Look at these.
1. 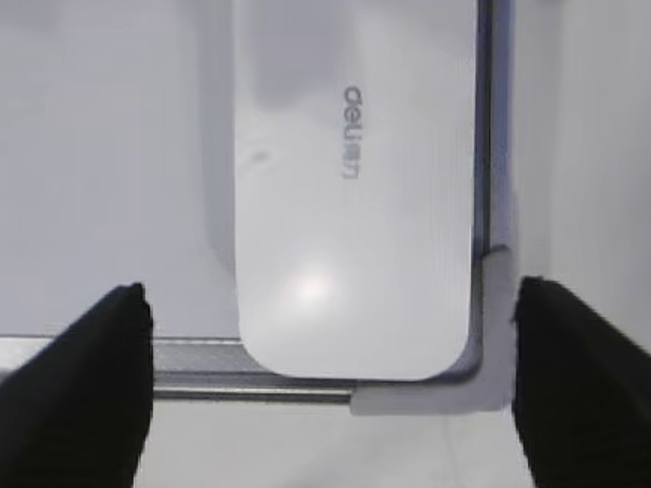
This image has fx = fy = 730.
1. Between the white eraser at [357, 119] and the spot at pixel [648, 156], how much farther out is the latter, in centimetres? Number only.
3.2
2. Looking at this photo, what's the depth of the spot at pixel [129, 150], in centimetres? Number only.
22.5
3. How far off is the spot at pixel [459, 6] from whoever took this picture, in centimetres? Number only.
18.3
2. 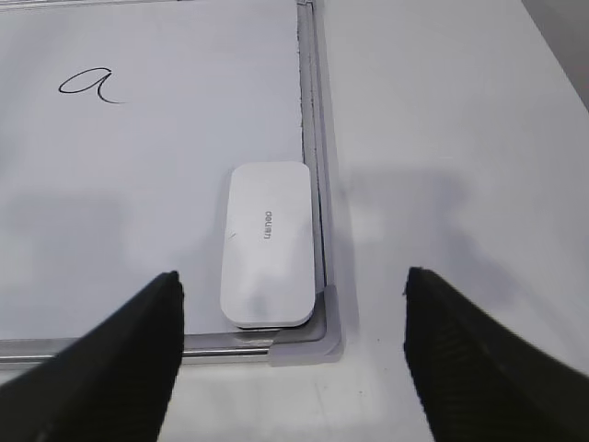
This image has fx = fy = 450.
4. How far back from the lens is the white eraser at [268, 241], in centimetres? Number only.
31.1
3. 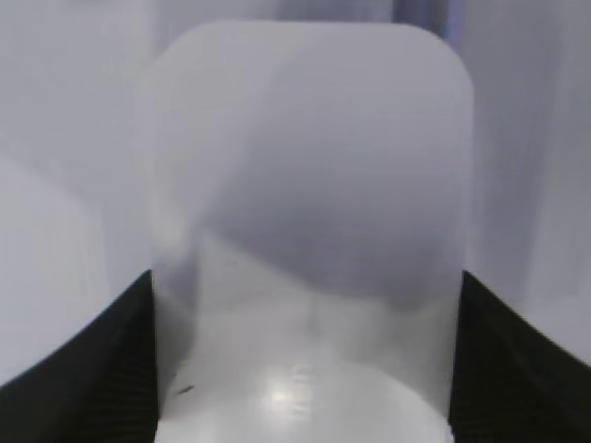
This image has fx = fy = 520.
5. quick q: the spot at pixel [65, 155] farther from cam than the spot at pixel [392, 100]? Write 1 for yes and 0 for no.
1
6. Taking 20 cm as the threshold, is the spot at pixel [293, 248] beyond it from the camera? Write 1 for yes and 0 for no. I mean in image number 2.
1
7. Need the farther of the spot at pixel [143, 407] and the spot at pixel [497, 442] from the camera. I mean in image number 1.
spot at pixel [497, 442]
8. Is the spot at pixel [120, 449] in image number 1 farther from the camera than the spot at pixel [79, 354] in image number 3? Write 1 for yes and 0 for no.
1
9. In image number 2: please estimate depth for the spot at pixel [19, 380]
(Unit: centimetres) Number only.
7.2
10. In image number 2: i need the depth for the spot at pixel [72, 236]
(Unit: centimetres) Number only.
35.3
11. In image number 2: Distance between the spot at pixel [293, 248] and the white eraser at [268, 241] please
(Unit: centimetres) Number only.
1.9
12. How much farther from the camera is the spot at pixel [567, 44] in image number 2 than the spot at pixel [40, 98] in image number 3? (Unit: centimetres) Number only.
39.3
